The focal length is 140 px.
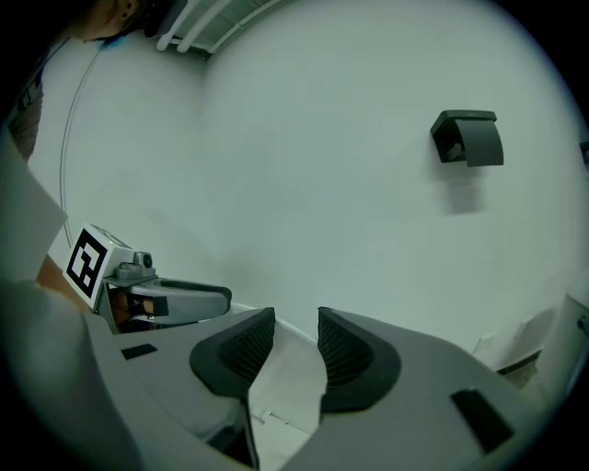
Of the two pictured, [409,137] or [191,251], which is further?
[191,251]

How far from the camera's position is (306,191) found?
447 millimetres

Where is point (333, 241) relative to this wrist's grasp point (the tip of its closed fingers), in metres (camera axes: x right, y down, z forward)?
(0.132, -0.040, 0.328)

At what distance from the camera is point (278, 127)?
1.452ft

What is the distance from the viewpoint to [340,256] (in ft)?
1.417

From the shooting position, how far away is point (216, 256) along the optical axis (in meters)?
0.772

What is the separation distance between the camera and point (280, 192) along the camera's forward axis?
0.495m

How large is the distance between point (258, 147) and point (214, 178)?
0.347 meters

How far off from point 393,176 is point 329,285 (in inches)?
15.82

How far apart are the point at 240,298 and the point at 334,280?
0.607 m

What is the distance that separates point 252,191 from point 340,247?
41.6 centimetres

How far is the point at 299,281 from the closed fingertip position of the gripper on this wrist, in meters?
0.443

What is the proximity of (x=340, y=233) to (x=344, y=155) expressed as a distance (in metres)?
0.238

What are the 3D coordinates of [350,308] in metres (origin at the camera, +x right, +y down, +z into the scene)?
(0.200, 0.256, 0.449)

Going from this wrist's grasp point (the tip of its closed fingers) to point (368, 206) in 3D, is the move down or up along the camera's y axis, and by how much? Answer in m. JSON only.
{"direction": "up", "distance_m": 0.141}

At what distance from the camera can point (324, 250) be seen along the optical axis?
17.97 inches

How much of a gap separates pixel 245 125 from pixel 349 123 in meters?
0.463

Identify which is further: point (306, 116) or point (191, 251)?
point (191, 251)

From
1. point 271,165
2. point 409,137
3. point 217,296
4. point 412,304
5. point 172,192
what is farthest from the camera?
point 172,192

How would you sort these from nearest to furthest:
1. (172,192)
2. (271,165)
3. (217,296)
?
(217,296) < (271,165) < (172,192)

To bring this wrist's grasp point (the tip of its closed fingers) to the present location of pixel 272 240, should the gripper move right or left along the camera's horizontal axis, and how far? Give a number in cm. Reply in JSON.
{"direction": "left", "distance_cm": 8.1}

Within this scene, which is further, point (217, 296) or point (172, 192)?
point (172, 192)

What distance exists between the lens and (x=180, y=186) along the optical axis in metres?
0.614

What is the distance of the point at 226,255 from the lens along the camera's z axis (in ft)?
2.449

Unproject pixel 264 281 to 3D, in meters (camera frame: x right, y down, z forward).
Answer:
(-0.142, 0.211, 0.634)

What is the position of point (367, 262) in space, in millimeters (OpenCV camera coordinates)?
(224, 77, 394)

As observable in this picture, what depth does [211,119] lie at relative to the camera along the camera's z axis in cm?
63.0
